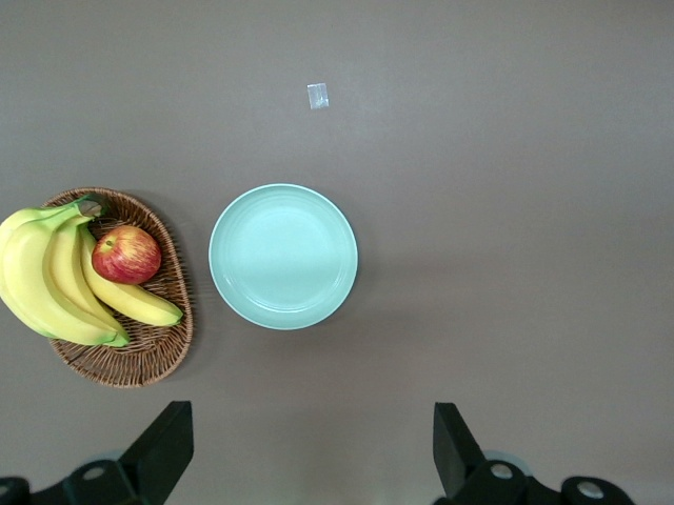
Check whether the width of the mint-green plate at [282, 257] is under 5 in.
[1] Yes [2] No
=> 2
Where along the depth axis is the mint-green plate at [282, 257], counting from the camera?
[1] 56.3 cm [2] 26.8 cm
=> 1
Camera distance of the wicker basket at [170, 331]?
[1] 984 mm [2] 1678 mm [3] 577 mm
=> 3
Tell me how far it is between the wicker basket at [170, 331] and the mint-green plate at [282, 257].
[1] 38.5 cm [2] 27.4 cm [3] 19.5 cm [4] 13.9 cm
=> 3
